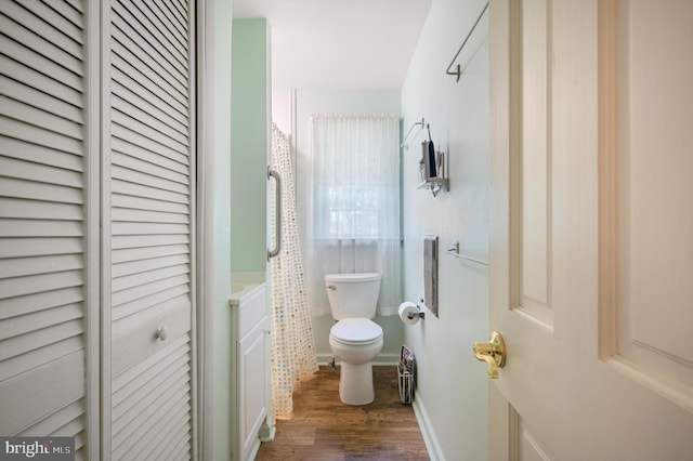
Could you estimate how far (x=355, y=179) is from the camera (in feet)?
9.25

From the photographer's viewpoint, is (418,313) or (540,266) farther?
(418,313)

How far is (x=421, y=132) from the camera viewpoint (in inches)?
79.4

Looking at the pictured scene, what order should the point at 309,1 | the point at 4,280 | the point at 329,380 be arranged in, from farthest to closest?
the point at 329,380 → the point at 309,1 → the point at 4,280

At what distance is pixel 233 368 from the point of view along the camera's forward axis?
140 centimetres

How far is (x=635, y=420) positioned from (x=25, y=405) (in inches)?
31.9

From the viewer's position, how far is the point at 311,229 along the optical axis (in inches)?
111

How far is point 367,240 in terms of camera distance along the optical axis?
2.83 m

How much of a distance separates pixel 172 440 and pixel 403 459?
4.28 feet

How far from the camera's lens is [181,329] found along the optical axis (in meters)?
0.95

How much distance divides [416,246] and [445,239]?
750 mm

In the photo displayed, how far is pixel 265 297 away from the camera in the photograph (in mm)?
1843

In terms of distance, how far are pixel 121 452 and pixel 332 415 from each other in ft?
5.38

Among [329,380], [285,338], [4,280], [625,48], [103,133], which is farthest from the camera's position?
[329,380]

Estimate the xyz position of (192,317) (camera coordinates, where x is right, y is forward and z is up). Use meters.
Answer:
(-0.51, 1.01, -0.29)

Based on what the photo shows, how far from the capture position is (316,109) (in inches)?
115

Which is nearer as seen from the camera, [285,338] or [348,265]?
[285,338]

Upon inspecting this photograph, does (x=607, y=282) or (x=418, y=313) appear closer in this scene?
(x=607, y=282)

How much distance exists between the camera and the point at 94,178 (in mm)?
606

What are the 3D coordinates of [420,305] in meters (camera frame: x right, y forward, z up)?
(0.50, 2.04, -0.50)

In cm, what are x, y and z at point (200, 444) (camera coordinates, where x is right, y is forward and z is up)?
(-50, 105, -74)

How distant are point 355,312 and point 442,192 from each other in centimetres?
150

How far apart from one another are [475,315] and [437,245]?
1.85 feet
